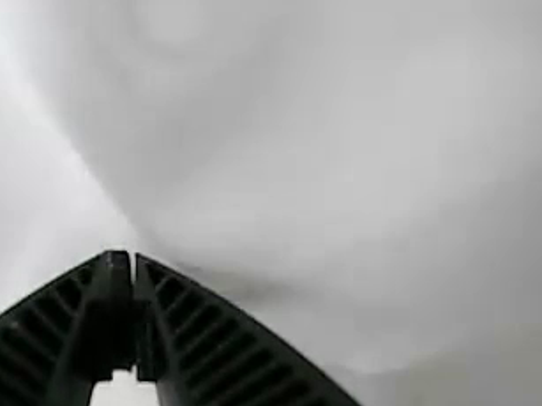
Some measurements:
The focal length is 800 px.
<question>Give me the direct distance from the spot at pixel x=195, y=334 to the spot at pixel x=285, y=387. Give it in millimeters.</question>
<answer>Roughly 16 millimeters</answer>
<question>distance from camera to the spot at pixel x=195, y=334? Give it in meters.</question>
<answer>Roughly 0.11 meters</answer>
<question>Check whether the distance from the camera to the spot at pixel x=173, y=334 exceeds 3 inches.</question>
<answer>Yes</answer>
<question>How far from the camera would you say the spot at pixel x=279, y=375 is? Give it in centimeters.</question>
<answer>Roughly 10 centimeters</answer>
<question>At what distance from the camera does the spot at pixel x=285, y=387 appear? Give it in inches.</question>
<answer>Roughly 4 inches</answer>
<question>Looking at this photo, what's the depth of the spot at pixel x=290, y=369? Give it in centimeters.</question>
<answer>Roughly 10 centimeters</answer>
